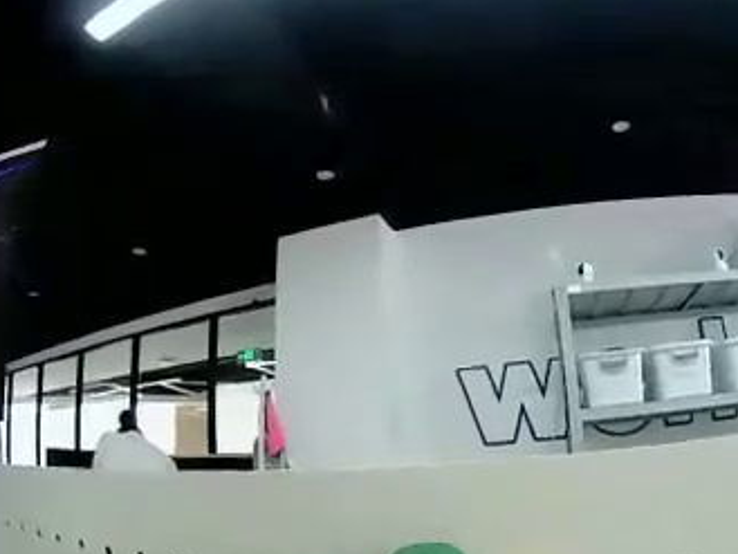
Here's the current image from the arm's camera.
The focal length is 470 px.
From this vantage point, how far off is the surface at x=308, y=485?
1. 0.5 ft
2. 1.0 ft
3. 0.2 ft
4. 0.1 ft
Answer: 1. 0.5 ft
Hey, which is nearer the camera, the surface at x=335, y=66 or the surface at x=321, y=496?
1. the surface at x=321, y=496
2. the surface at x=335, y=66
Answer: 1. the surface at x=321, y=496
Distance of the surface at x=490, y=12 relative to the surface at x=712, y=537?
1. 10.2 ft
2. 15.0 ft
3. 6.9 ft
Answer: 3. 6.9 ft
Is the surface at x=490, y=223 less than 5 ft away from where the picture was taken?
1. No
2. Yes
Answer: 1. No
Which one is more in the foreground, the surface at x=490, y=12 or the surface at x=552, y=317?
1. the surface at x=490, y=12
2. the surface at x=552, y=317
Answer: 1. the surface at x=490, y=12
Using depth, how far is the surface at x=552, y=317 from the surface at x=335, y=66?
1. 3.6 ft
2. 5.7 ft
Answer: 2. 5.7 ft
What's the distance from my viewpoint to the surface at x=712, y=537?
1. 0.5 ft
2. 0.3 ft
Answer: 2. 0.3 ft
